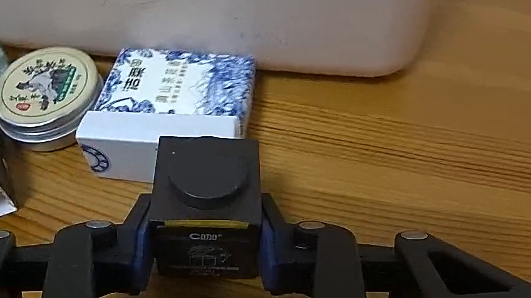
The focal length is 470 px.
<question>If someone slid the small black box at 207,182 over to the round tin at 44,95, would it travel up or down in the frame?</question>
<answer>Up.</answer>
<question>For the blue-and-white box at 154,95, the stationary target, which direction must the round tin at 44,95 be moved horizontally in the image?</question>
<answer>Right.</answer>
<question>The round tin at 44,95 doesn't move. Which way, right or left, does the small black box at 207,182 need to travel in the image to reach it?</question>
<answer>Left.</answer>
